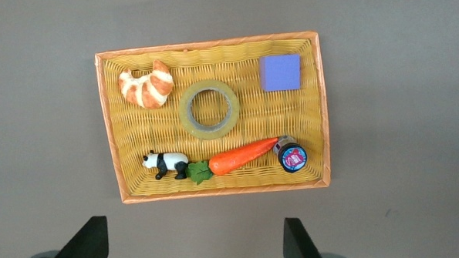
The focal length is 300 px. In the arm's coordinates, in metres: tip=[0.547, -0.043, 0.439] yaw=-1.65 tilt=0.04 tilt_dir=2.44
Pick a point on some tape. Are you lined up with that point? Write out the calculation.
Tape: pixel (210, 108)
Where the gripper would land: (214, 130)
Error right in the image ≈ -0.008 m
Error up in the image ≈ 0.037 m
Image right, in the arm's axes = (cos(yaw), sin(yaw)) = (cos(-1.65), sin(-1.65)) = (-0.079, -0.997)
Image up, in the arm's axes = (-sin(yaw), cos(yaw)) = (0.997, -0.079)
Move = error right · image right + error up · image up = -0.008 · (-0.079, -0.997) + 0.037 · (0.997, -0.079) = (0.038, 0.005) m
New position = tip + move = (0.547, -0.043) + (0.038, 0.005) = (0.585, -0.038) m
Length of the move = √(0.038² + 0.005²) = 0.038 m
Lined up (within 0.02 m)? 0.038 ≥ 0.02, so no
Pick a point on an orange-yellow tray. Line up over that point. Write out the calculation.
Orange-yellow tray: pixel (314, 115)
Where the gripper would land: (214, 130)
Error right in the image ≈ 0.186 m
Error up in the image ≈ 0.026 m
Image right, in the arm's axes = (cos(yaw), sin(yaw)) = (cos(-1.65), sin(-1.65)) = (-0.079, -0.997)
Image up, in the arm's axes = (-sin(yaw), cos(yaw)) = (0.997, -0.079)
Move = error right · image right + error up · image up = 0.186 · (-0.079, -0.997) + 0.026 · (0.997, -0.079) = (0.011, -0.187) m
New position = tip + move = (0.547, -0.043) + (0.011, -0.187) = (0.558, -0.230) m
Length of the move = √(0.011² + (-0.187)²) = 0.187 m
Already lined up (within 0.02 m)? 0.187 ≥ 0.02, so no
